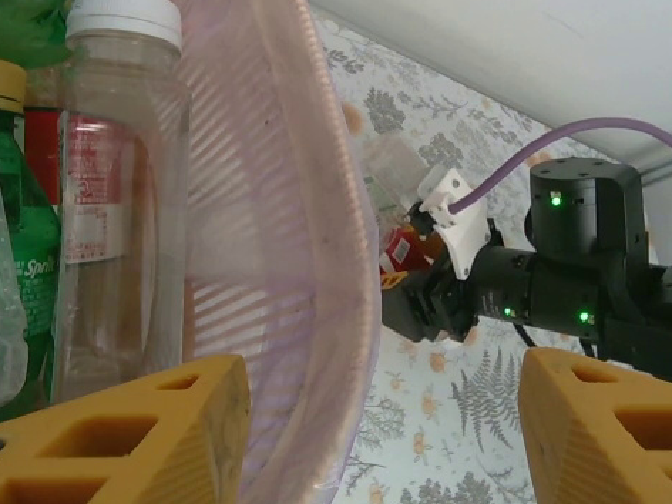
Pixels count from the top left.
Operator: Panning which way, right or left, would bring the white cap at (117, 9) through the centre of the view before it exits?
Robot: Left.
Operator: Dragging the green bottle at (32, 218) to the left in the image: toward the centre or away from the centre?
Robot: Away from the centre.
